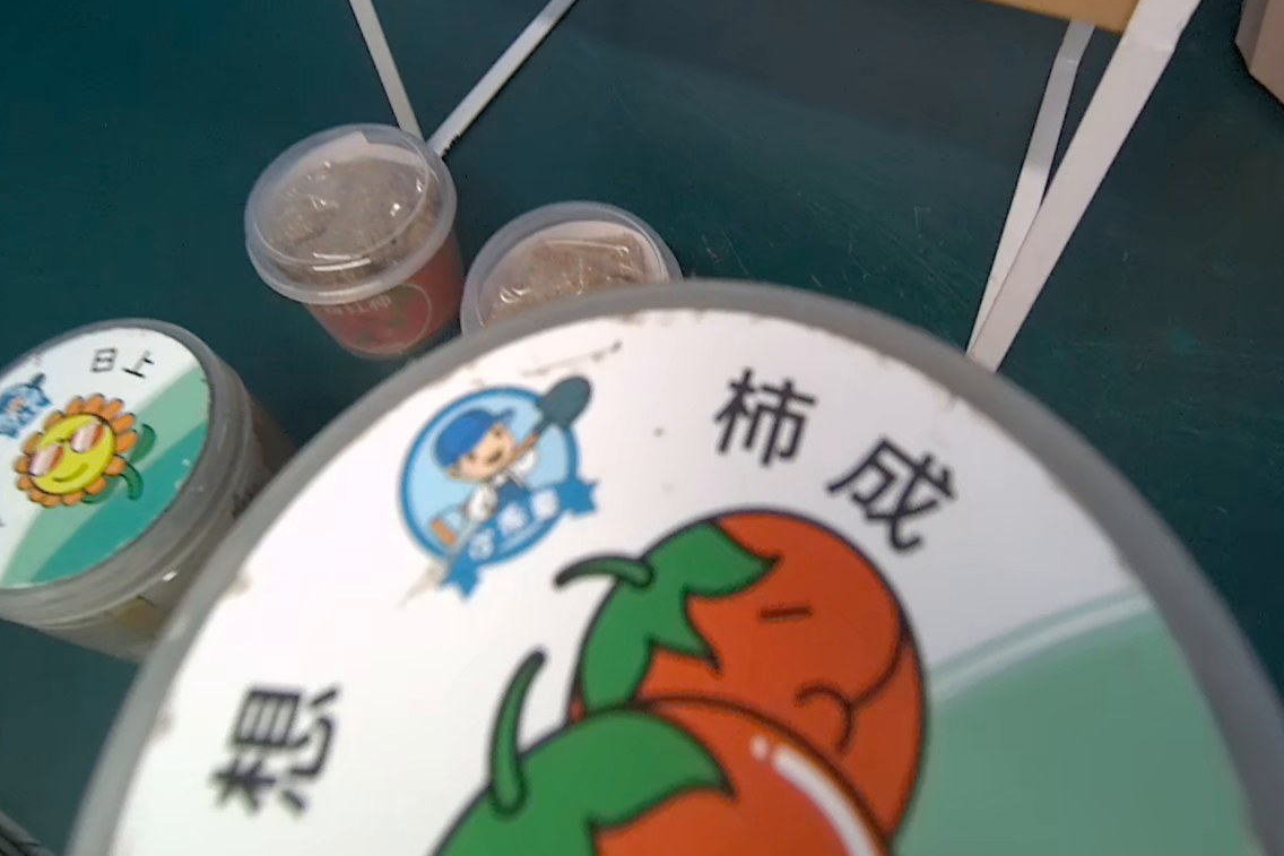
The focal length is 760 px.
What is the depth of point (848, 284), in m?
0.355
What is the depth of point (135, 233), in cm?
39.0
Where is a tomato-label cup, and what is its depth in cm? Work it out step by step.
Location: (355, 201)
Endpoints: (247, 252), (451, 233)
Size in the image = √((451 − 247)² + (252 − 233)²) = 205 px
Actual size ≈ 7.8 cm
Distance = focal length × actual size ÷ size in the image = 760 × 7.8 ÷ 205 = 28.9 cm
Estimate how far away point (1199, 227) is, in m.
0.362
